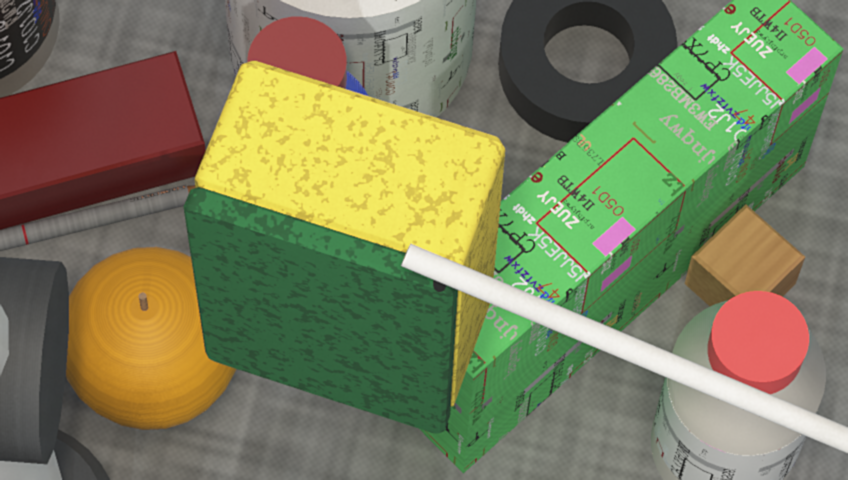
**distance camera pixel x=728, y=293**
1.028 m

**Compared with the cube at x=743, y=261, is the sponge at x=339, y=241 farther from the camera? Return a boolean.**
false

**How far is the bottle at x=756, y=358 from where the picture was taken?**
0.935 m

